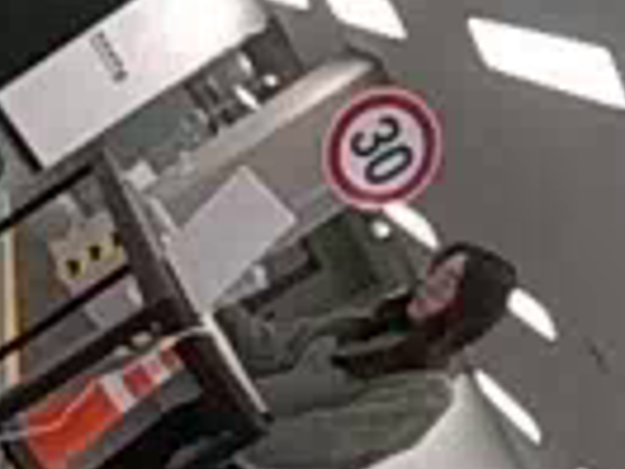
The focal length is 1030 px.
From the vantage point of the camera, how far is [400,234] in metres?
7.615

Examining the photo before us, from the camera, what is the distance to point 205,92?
24.387 feet

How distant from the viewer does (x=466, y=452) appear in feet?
26.090

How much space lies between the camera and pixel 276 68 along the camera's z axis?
7.542 meters

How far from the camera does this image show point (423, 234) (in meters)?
7.546

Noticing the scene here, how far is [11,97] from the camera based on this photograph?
690.7 centimetres

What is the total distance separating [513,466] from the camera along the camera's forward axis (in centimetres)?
809.8

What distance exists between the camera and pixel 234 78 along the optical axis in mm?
7494

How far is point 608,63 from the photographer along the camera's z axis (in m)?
4.234

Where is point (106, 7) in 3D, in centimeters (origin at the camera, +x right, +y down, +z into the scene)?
(-142.4, -154.7, 705.5)
